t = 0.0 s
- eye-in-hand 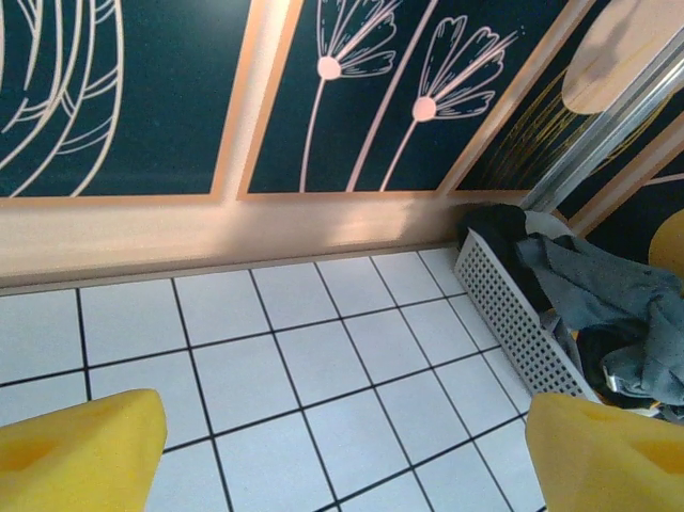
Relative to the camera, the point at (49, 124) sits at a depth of 13.4 inches.
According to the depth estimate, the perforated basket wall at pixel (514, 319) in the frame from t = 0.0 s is 23.6 inches from the camera.
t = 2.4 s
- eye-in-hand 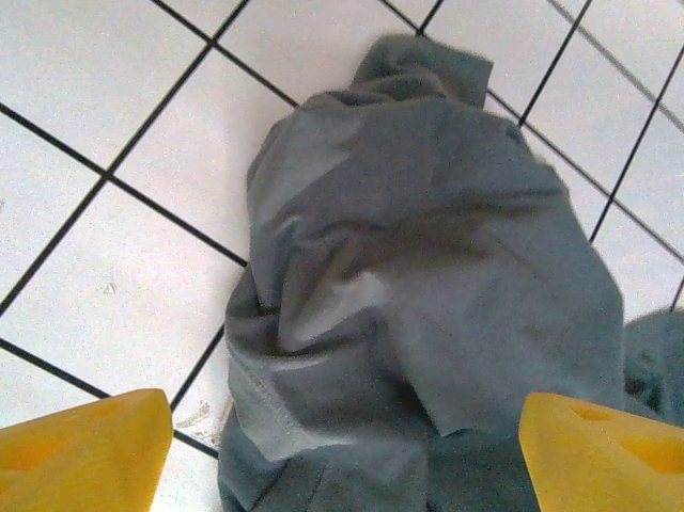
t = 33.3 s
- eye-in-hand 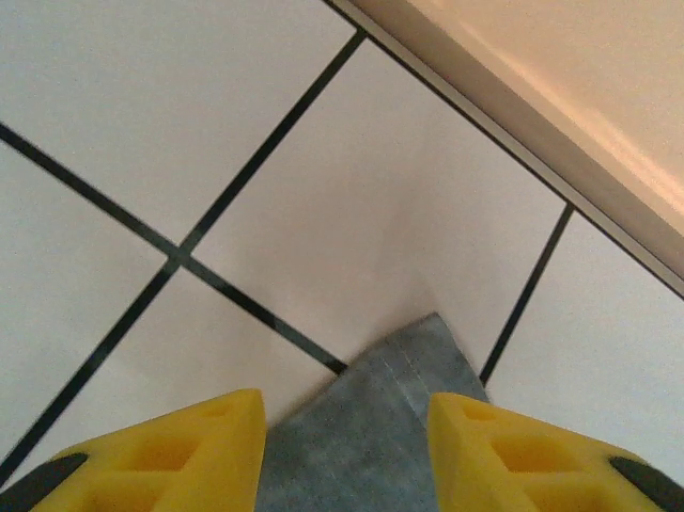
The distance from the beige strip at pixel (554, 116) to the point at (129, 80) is 5.5 inches.
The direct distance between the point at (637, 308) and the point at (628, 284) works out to 0.4 inches.
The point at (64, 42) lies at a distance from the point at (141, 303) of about 3.1 inches.
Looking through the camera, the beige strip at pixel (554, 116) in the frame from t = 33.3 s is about 5.8 inches away.
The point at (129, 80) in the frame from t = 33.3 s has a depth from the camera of 4.9 inches.
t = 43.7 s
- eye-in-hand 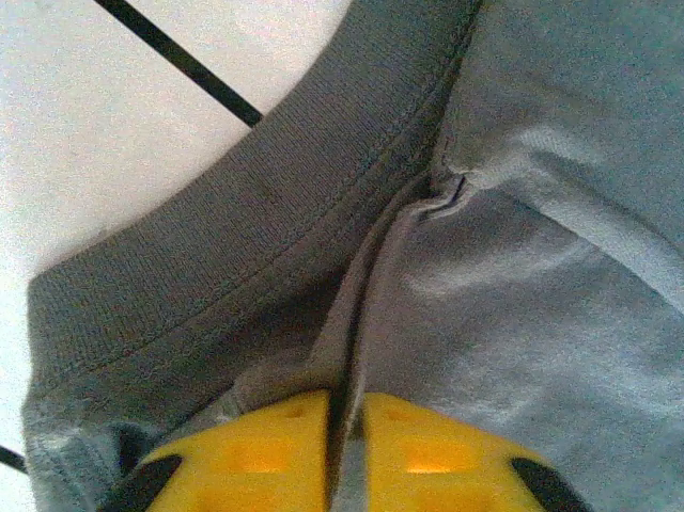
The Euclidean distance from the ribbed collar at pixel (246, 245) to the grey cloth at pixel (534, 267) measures 2.8 inches.
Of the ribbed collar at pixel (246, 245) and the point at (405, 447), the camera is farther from the ribbed collar at pixel (246, 245).
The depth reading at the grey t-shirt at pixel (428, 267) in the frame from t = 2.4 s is 8.4 inches.
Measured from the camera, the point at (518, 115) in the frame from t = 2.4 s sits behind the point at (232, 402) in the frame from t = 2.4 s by 2.7 inches.
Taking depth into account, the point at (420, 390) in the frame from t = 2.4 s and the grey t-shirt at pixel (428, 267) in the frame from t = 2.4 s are 2.8 inches apart.
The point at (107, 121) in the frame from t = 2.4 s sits 9.1 inches from the camera.
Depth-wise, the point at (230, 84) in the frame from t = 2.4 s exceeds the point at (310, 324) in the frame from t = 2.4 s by 1.4 inches.
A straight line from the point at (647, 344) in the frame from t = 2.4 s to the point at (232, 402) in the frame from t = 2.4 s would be 12.8 inches long.
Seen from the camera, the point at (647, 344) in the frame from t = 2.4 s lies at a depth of 13.3 inches.
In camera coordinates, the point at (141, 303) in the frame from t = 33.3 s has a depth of 4.5 inches.
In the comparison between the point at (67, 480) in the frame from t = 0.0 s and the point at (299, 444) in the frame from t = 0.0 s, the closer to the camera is the point at (67, 480) in the frame from t = 0.0 s.
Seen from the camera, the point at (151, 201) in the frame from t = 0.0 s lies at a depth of 17.4 inches.
